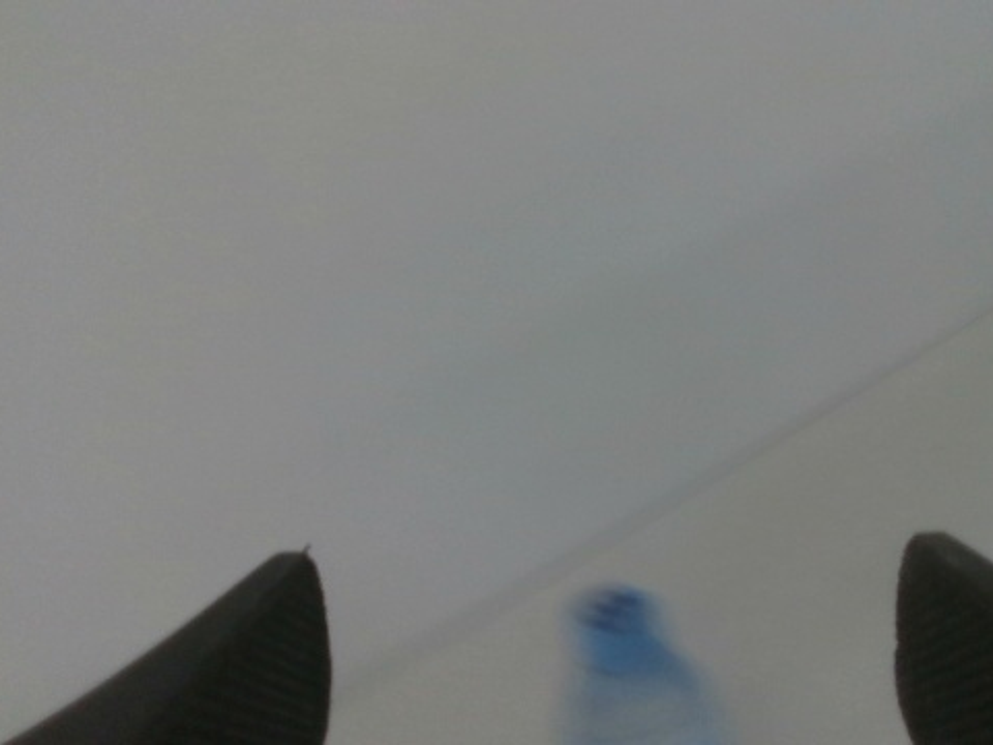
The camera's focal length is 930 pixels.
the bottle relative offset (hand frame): 1 inch to the right, 7 inches down and 7 inches forward
